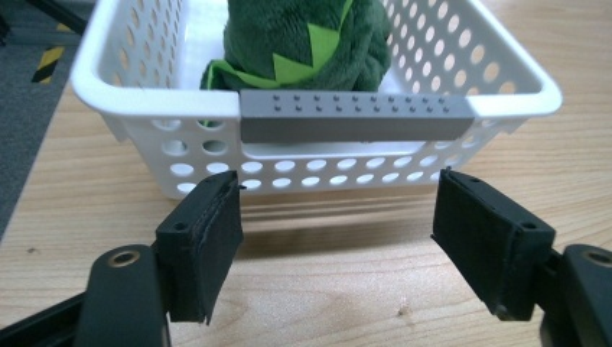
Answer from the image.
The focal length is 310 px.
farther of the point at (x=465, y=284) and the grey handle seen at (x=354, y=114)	The point at (x=465, y=284).
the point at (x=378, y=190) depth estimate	178 mm.
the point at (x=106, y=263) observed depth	62 mm.
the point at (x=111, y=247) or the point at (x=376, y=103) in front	The point at (x=376, y=103).
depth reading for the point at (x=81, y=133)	169 mm.
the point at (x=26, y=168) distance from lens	791 mm.
